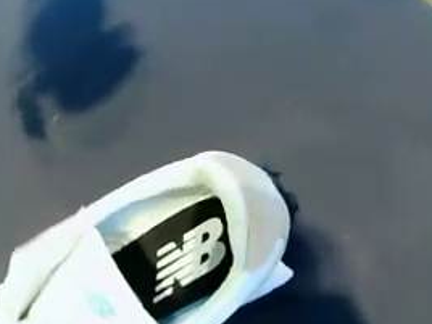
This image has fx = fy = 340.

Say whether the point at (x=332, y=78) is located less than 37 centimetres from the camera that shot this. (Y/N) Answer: Y
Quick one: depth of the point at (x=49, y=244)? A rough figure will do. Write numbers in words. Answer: seventeen centimetres
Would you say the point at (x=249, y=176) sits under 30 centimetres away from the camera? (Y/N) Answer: Y
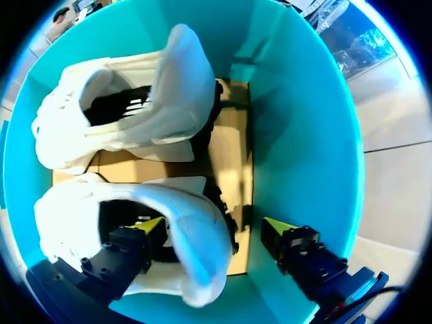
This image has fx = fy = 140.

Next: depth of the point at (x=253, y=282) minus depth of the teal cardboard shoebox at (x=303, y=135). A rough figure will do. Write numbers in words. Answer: five centimetres
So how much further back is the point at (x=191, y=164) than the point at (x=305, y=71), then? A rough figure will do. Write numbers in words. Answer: ten centimetres
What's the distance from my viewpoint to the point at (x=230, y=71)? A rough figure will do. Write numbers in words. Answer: sixteen centimetres
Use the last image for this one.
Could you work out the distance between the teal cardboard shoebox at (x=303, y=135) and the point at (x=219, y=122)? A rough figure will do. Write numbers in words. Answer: eleven centimetres
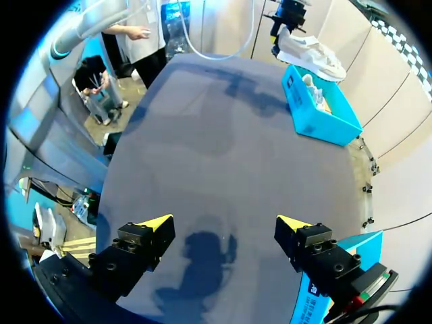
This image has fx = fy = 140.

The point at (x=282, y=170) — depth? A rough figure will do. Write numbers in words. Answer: forty-one centimetres
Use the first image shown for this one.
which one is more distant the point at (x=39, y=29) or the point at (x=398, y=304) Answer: the point at (x=39, y=29)
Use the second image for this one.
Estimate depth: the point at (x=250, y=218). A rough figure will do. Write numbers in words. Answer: seventeen centimetres
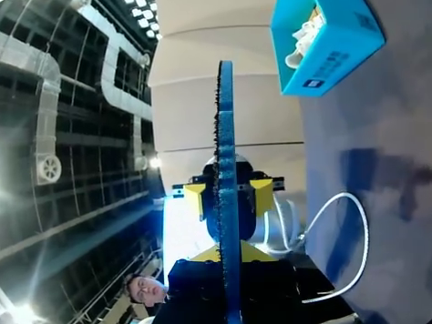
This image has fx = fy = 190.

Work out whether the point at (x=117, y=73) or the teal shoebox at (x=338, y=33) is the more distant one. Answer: the point at (x=117, y=73)
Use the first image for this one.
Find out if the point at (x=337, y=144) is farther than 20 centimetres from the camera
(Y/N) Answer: Y
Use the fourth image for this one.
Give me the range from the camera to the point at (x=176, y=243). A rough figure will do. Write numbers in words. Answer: one hundred seventy-one centimetres
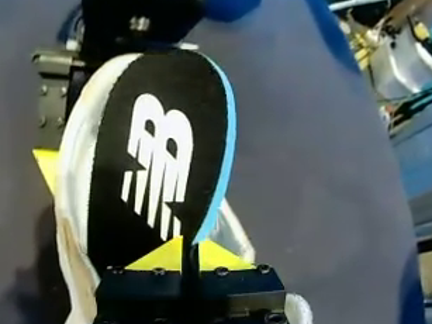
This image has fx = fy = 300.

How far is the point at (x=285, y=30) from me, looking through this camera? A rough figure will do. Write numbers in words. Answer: thirty-eight centimetres
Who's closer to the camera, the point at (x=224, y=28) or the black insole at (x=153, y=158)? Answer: the black insole at (x=153, y=158)
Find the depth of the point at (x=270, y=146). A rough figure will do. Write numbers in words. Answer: thirty centimetres
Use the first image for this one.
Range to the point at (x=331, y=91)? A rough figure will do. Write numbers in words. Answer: twenty-seven centimetres
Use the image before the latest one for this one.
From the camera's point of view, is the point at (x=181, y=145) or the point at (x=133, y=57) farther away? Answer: the point at (x=133, y=57)
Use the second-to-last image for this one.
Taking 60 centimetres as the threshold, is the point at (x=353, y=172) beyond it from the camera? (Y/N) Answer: N
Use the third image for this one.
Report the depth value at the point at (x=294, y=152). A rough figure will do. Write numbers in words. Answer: forty-five centimetres
